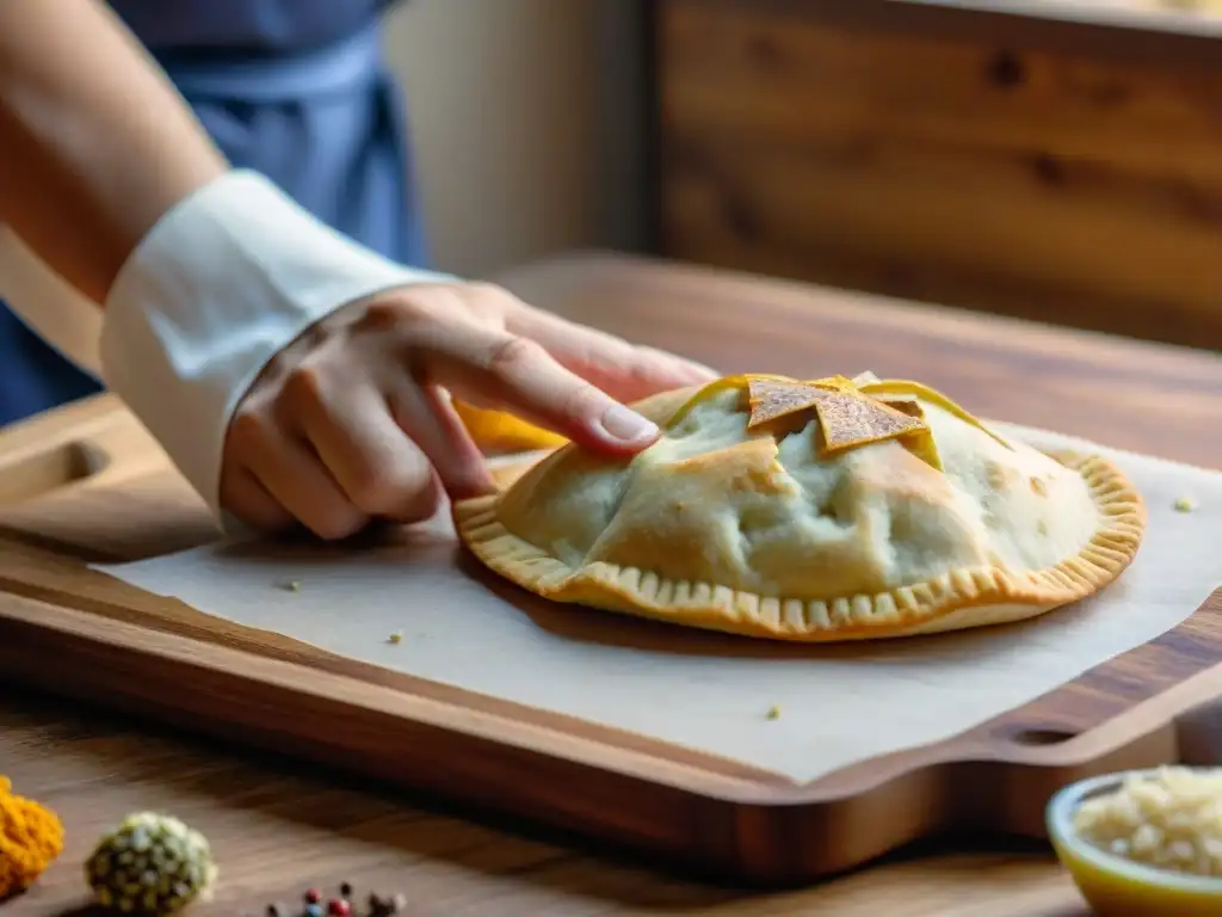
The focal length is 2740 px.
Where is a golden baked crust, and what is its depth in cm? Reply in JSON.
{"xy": [812, 517], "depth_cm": 82.7}
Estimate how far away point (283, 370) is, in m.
0.908
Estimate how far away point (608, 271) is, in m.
1.209
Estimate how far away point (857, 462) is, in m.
0.830
